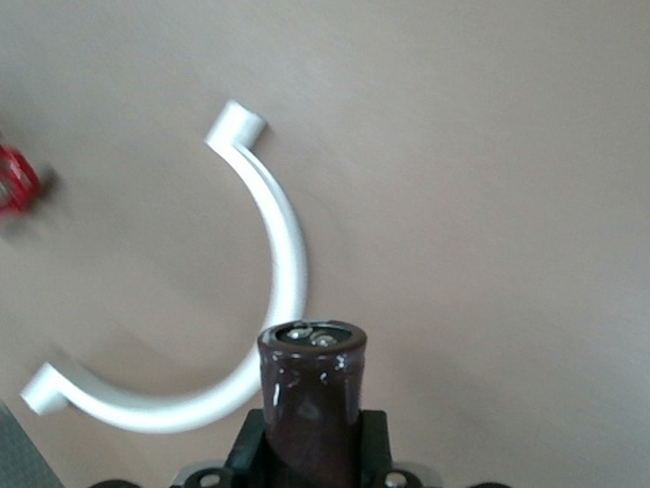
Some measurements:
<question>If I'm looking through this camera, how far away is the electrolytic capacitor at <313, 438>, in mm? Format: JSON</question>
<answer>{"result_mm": 134}</answer>
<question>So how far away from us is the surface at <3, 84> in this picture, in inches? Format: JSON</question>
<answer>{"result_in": 12.0}</answer>
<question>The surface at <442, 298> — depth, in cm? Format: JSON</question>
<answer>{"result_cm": 26.7}</answer>
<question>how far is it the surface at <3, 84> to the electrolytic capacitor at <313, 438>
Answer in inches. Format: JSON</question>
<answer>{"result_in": 11.2}</answer>
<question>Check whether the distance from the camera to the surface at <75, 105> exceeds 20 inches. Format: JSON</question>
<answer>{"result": false}</answer>
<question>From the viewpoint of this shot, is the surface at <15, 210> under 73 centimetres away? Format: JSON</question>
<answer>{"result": true}</answer>
